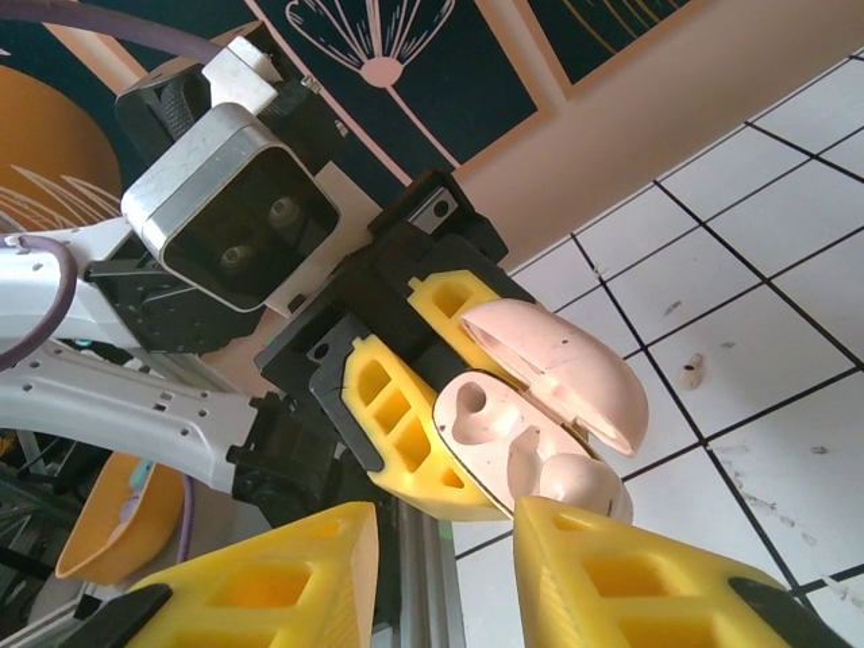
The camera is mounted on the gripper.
> To put the lid at column 571, row 371 dead centre, is aiming the camera a bit more to the left the correct fix?
No
> To centre the white tile at column 763, row 354 in a zoomed-in view, which direction should the image itself be dragged, left or right?
Left
> Is the white tile at column 763, row 354's pixel column index in the image higher than the lid at column 571, row 371's?
Yes
